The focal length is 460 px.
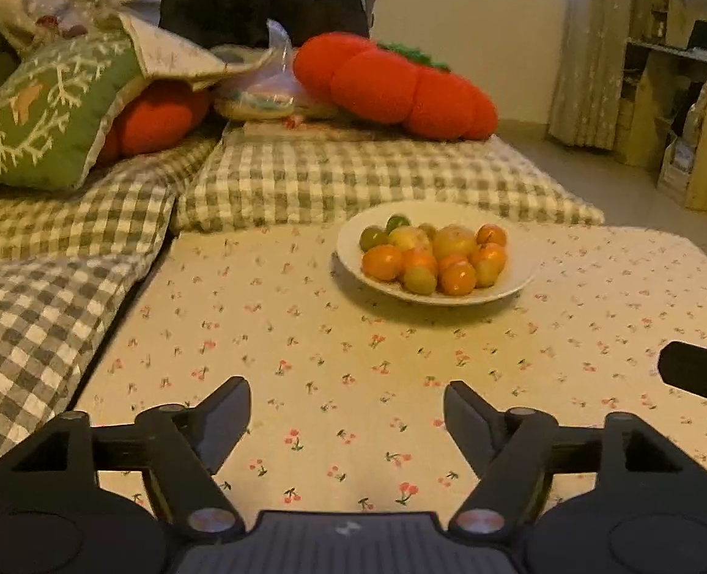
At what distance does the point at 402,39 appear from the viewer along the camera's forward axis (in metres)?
2.179

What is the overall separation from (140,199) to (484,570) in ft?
1.792

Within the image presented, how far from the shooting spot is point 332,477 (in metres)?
0.284

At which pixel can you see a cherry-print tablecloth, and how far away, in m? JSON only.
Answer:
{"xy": [331, 354], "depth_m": 0.387}

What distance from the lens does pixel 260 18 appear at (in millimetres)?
1129

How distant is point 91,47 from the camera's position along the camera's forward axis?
53.8cm

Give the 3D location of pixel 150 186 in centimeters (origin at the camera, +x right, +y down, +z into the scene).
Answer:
(-25.2, -12.6, 52.0)

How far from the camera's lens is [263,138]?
0.680 meters

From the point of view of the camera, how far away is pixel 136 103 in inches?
24.12

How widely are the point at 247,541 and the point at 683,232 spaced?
1.916 meters

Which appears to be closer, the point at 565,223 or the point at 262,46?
the point at 565,223

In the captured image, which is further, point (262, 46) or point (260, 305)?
point (262, 46)

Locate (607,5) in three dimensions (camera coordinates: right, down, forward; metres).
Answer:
(1.342, -1.478, 1.784)

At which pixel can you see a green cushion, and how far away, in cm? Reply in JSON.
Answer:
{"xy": [36, 122], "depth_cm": 47.2}

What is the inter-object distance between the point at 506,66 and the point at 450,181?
82.39 inches

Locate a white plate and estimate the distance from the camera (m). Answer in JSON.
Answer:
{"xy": [514, 256], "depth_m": 0.460}

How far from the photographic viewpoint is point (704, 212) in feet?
5.337

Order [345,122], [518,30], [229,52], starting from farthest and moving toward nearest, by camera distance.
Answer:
[518,30], [229,52], [345,122]

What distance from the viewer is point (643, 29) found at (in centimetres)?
195.4

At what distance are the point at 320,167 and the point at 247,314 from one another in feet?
0.810

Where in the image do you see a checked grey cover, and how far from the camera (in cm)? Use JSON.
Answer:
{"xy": [4, 323], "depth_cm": 30.4}
